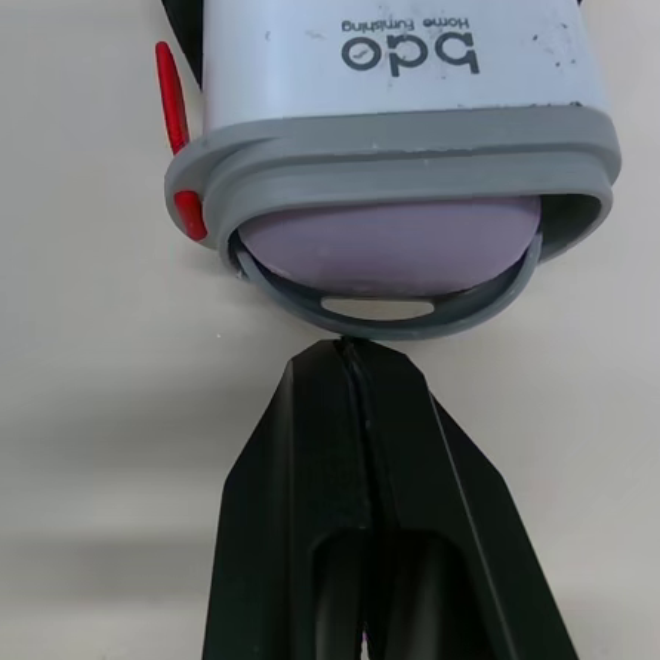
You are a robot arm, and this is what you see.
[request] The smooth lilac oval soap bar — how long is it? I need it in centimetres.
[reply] 4.2 cm
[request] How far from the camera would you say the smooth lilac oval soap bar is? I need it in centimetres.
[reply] 8.5 cm
